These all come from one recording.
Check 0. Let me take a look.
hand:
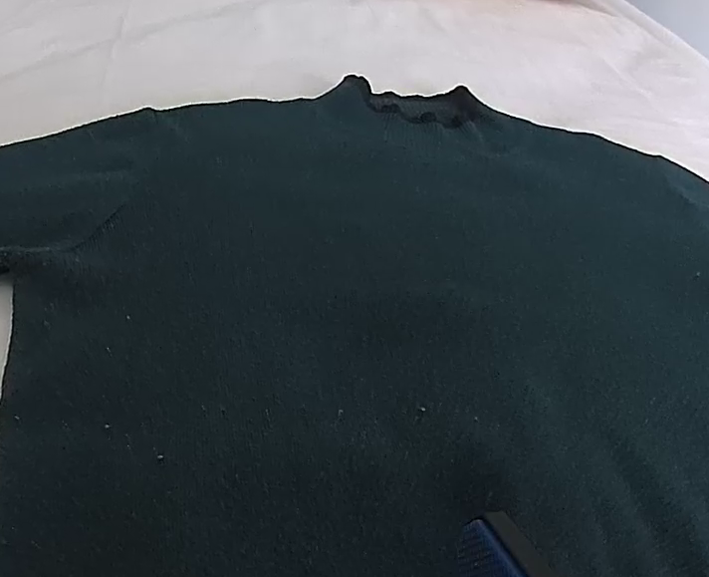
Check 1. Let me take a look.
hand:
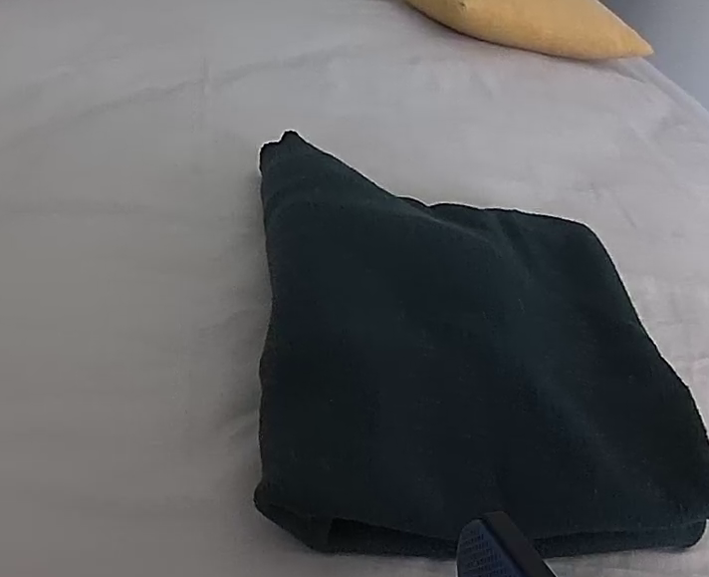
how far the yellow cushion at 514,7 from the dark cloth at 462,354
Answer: 0.796m
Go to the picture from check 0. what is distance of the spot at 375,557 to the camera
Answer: 0.201m
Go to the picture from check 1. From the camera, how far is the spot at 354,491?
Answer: 0.234m
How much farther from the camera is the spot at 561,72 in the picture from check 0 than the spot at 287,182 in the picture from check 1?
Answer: 0.271m
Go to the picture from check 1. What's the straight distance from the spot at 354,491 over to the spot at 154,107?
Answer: 0.449m
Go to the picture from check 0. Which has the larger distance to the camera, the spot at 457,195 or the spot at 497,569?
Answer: The spot at 457,195
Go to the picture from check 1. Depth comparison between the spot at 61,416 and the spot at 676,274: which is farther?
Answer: The spot at 676,274
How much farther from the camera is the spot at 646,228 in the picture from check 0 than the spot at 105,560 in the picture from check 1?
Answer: 0.166m
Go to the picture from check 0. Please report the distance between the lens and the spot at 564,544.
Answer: 0.205m
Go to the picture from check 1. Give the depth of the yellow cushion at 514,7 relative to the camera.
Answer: 0.897m
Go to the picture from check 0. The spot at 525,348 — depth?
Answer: 0.276m
